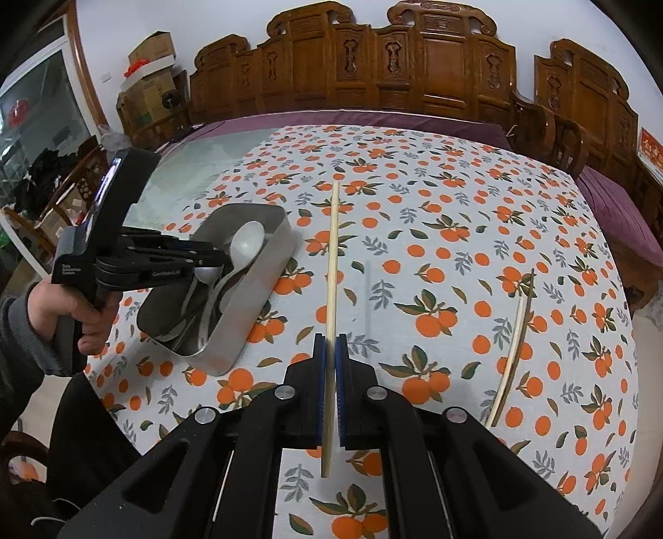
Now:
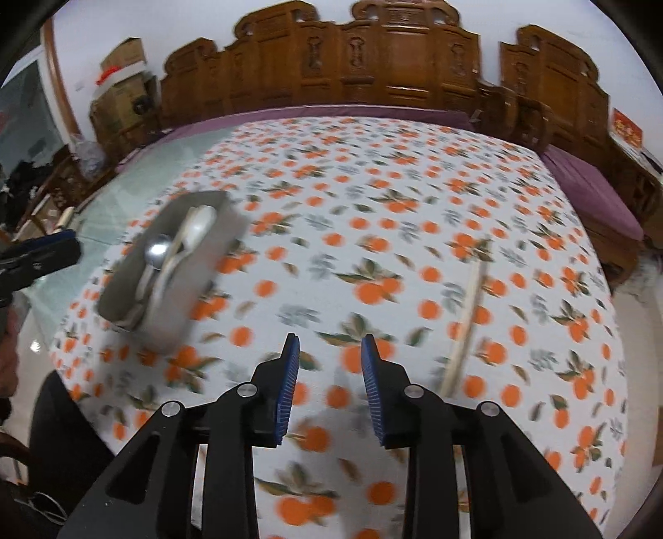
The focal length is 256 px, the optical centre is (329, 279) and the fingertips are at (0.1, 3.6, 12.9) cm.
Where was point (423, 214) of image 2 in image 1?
[474, 244]
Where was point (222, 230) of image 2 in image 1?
[276, 247]
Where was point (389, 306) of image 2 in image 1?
[446, 340]
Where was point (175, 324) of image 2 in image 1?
[230, 347]
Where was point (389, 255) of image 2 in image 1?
[445, 286]
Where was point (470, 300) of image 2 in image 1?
[516, 336]
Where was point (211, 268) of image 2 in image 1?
[266, 288]
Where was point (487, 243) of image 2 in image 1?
[532, 278]
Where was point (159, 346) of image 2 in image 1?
[212, 368]
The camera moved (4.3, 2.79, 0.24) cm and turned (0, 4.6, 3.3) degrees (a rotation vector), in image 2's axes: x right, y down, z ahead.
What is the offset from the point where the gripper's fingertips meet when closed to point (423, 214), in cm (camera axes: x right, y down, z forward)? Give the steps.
Match in image 1: (474, 244)
Lens distortion: too large to triangulate
Estimated depth ≈ 30.8 cm
Right of the camera ≈ 12.2 cm
Down from the camera ≈ -8.5 cm
Offset = (right, down, depth) - fingertips = (12.2, -8.5, 30.8) - (0.1, 3.6, 12.9) = (12.1, -12.1, 17.9) cm
Between the fingers? no
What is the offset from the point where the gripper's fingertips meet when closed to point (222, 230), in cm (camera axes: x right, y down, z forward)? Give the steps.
Match in image 1: (276, 247)
Lens distortion: too large to triangulate
Estimated depth ≈ 27.9 cm
Right of the camera ≈ -12.7 cm
Down from the camera ≈ -5.8 cm
Offset = (right, down, depth) - fingertips = (-12.7, -5.8, 27.9) - (0.1, 3.6, 12.9) = (-12.8, -9.4, 15.0) cm
Between the fingers? no
